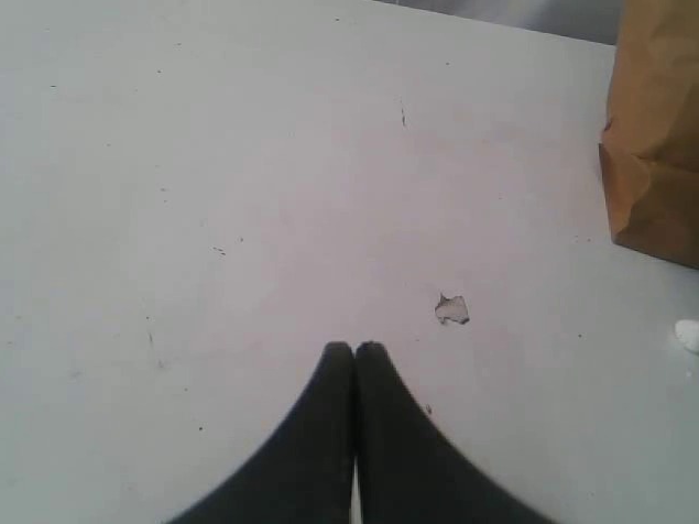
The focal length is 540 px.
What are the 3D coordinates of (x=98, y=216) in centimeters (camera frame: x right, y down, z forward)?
(-15.0, -2.7, 32.4)

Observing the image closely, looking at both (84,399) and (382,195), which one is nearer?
(84,399)

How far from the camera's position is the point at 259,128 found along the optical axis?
1.374 feet

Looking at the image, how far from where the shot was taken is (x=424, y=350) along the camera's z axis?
0.972 feet

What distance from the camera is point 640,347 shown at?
1.076ft

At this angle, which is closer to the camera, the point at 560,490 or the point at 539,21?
the point at 560,490

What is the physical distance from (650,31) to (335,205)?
0.24m

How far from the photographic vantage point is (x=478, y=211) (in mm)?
392

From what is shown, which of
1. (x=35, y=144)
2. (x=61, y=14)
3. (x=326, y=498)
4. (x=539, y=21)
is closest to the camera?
(x=326, y=498)

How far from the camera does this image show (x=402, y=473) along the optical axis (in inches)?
2.80

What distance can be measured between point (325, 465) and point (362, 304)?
0.783 feet

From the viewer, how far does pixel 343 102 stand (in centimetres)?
46.8

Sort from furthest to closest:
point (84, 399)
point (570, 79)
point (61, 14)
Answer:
point (570, 79)
point (61, 14)
point (84, 399)

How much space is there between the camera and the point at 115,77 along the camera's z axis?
1.423 ft

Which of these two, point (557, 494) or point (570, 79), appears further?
point (570, 79)

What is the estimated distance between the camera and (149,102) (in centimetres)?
41.7

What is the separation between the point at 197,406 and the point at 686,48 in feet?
1.15

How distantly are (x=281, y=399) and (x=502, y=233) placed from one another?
201mm

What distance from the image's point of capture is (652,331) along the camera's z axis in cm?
34.0

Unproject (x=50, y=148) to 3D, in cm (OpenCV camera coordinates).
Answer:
(-19.9, -7.6, 36.0)

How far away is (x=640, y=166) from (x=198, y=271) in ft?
0.98

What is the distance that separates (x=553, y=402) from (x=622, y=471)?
0.04 meters

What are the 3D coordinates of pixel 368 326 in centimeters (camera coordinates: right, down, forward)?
(1.0, 3.5, 30.1)
